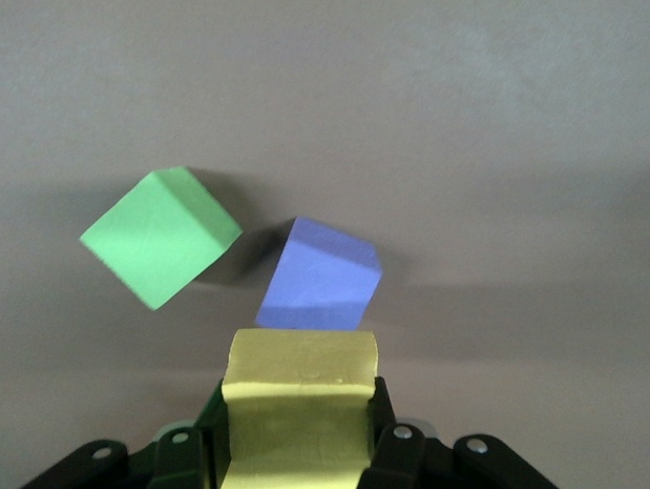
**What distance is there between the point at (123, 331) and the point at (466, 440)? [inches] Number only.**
11.2

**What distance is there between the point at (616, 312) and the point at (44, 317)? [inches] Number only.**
17.3

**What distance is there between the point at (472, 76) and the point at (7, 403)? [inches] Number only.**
17.2

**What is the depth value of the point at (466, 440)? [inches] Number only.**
4.3

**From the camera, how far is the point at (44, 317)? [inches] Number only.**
12.3

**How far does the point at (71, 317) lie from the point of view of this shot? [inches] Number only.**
12.3

